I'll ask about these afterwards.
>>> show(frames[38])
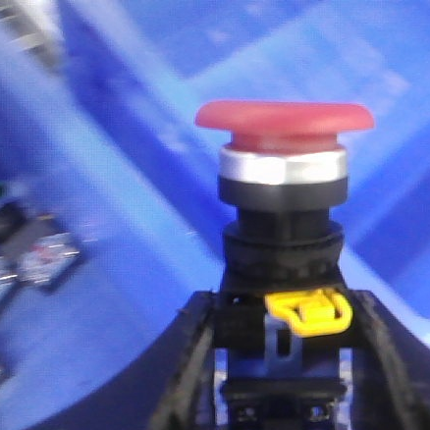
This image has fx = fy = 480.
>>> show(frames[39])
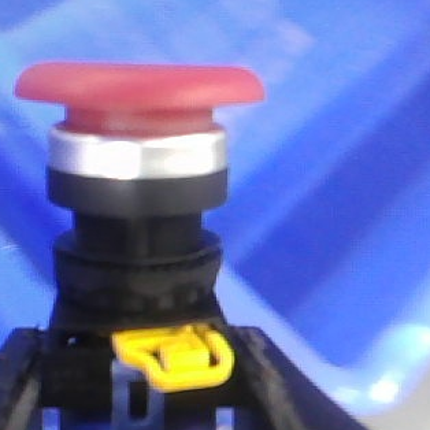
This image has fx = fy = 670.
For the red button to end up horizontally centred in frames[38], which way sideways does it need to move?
left
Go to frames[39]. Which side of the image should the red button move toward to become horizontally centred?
right
